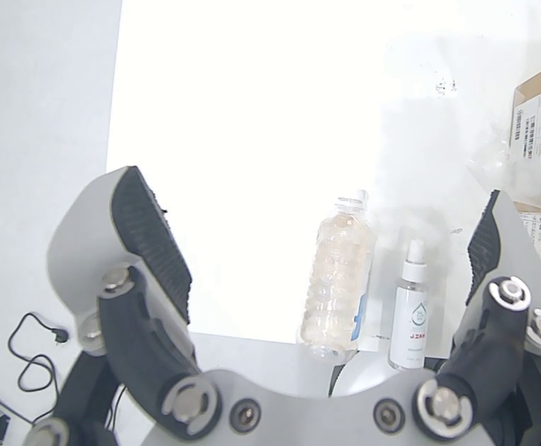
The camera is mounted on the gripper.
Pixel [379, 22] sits 36 cm from the camera.
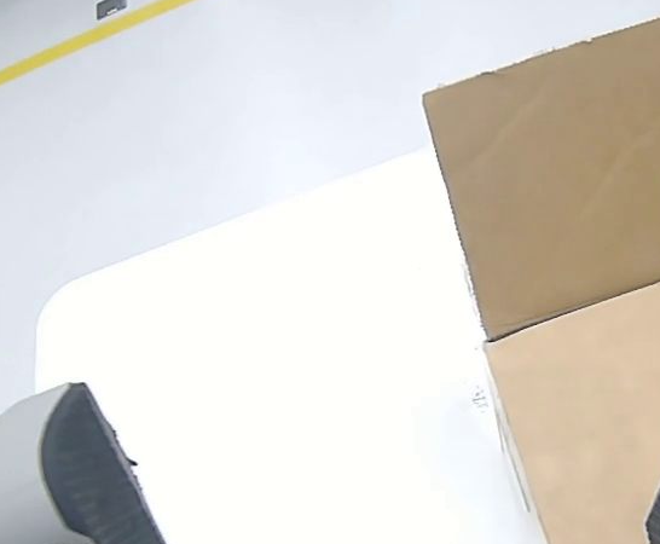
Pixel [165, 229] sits 161 cm from the camera.
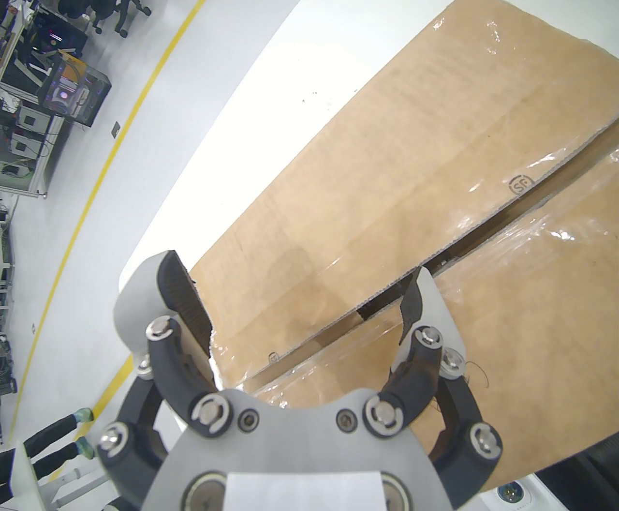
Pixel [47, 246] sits 242 cm from the camera.
